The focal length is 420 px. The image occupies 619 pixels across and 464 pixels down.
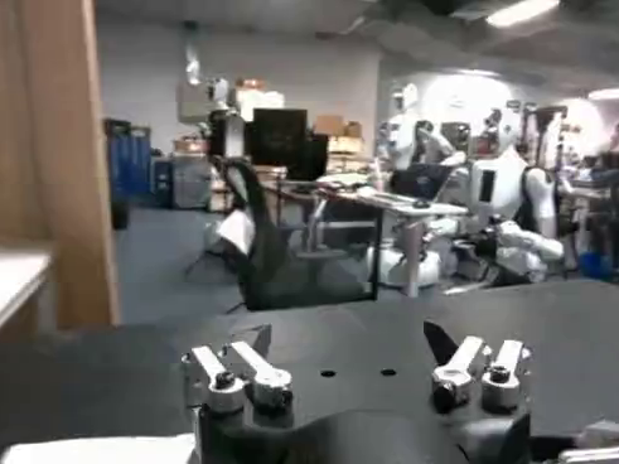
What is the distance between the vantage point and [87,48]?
0.875m

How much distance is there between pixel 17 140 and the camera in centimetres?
124.1

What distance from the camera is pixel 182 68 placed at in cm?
670.0

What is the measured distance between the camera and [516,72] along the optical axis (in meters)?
6.141

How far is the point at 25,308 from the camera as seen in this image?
1.070 m

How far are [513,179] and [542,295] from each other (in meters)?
1.406

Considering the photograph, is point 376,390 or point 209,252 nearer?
point 376,390

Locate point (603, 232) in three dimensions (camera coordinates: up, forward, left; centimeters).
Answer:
(-0.5, 304.7, -224.6)

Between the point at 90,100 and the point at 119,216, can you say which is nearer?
the point at 90,100

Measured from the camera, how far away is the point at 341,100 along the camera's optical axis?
6745 mm

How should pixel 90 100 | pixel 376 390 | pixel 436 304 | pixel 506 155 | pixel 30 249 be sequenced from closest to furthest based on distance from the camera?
pixel 376 390, pixel 436 304, pixel 90 100, pixel 30 249, pixel 506 155

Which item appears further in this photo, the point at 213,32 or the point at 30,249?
the point at 213,32

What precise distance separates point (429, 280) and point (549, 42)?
5.030 metres

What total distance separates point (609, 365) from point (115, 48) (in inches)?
298.88

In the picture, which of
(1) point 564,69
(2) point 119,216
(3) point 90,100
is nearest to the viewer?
(3) point 90,100

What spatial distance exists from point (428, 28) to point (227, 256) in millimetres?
4961

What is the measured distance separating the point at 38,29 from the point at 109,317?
734mm

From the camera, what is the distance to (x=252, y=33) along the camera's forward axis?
659.3 cm

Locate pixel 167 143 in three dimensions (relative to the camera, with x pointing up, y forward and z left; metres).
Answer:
(1.445, 6.878, 2.305)

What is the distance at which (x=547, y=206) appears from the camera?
180.4cm

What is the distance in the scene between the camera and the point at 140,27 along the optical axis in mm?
6574

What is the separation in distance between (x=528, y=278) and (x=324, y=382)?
190.2cm

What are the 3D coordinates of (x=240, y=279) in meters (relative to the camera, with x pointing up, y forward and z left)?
(-0.223, 1.983, 0.323)
